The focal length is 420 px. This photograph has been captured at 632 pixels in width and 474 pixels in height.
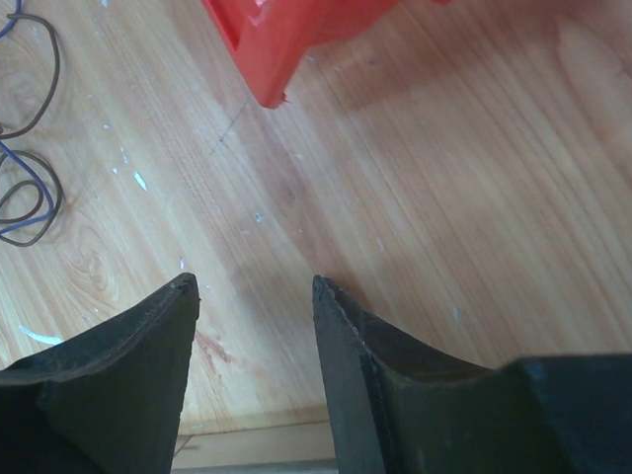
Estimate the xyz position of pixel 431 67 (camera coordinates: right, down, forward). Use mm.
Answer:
(34, -50, 129)

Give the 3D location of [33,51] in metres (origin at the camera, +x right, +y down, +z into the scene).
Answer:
(-0.122, -0.080, 0.171)

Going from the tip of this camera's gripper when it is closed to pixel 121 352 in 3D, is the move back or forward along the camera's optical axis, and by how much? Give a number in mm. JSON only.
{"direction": "back", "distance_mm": 71}

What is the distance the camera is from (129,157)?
0.547 feet

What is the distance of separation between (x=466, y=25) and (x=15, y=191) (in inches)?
7.96

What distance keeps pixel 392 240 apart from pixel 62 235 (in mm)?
149

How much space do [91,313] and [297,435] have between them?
0.362ft

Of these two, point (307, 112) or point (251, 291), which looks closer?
point (307, 112)

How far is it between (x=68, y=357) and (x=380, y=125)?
10.7 centimetres

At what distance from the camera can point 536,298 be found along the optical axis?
0.133 meters

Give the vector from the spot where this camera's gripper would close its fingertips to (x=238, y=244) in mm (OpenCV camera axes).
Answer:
(-9, -14, 12)

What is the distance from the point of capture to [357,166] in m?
0.141

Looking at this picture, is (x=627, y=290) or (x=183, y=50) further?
(x=183, y=50)

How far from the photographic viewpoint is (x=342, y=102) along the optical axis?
13.8 centimetres

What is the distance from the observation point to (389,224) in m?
0.142

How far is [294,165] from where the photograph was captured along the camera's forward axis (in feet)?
0.482

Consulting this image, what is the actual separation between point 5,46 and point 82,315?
12.7 centimetres

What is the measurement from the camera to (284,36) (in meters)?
0.085

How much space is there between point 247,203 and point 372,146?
1.95 inches

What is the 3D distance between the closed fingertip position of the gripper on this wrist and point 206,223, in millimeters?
34

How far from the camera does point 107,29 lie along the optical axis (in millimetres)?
158

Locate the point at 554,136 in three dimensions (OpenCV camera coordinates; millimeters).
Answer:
(66, -28, 124)

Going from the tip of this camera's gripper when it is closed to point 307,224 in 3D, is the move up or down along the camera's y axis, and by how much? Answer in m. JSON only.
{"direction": "up", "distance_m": 0.022}

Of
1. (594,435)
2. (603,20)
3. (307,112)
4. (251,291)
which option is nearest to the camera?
(594,435)

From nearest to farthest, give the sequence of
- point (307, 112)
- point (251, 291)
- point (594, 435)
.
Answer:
point (594, 435), point (307, 112), point (251, 291)

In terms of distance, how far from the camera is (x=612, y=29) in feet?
0.378
